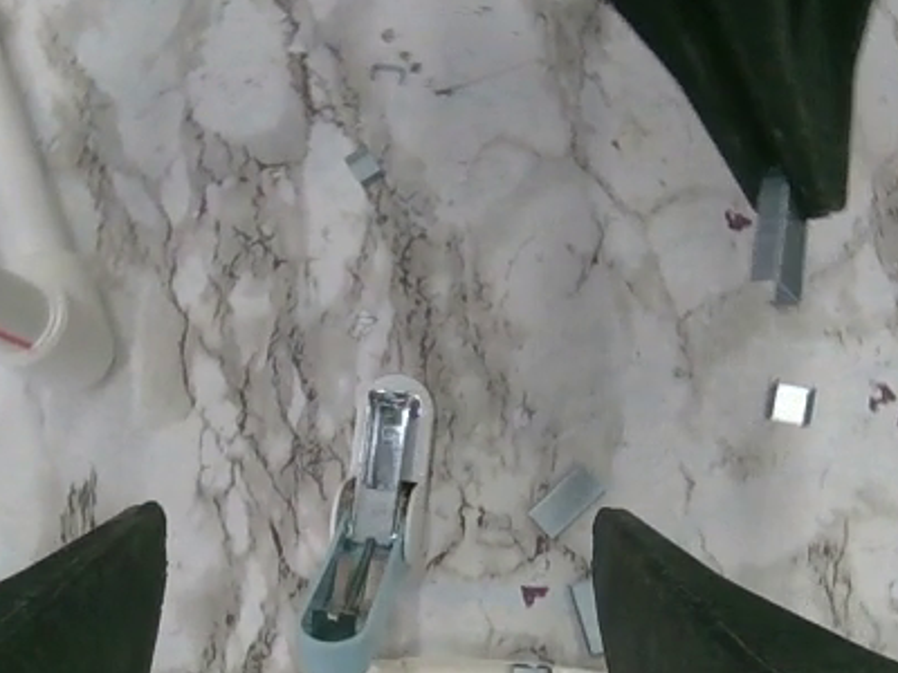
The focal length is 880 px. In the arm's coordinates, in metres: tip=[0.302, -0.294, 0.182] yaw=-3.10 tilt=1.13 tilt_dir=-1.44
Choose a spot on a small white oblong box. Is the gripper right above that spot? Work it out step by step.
Small white oblong box: pixel (793, 402)
Spot straight below the gripper: (482, 586)
Offset right in the image ≈ 0.109 m
Offset up in the image ≈ 0.061 m
Image right, in the arm's axes = (cos(yaw), sin(yaw)) = (cos(-3.10), sin(-3.10)) = (-0.999, -0.042)
Image up, in the arm's axes = (-sin(yaw), cos(yaw)) = (0.042, -0.999)
Move = offset right × image right + offset up × image up = 0.109 × (-0.999, -0.042) + 0.061 × (0.042, -0.999) = (-0.106, -0.066) m
Goal = tip + move = (0.302, -0.294) + (-0.106, -0.066) = (0.196, -0.360) m
Distance to move = √((-0.106)² + (-0.066)²) = 0.125 m
Lined up (within 0.02 m)? 0.125 ≥ 0.02, so no
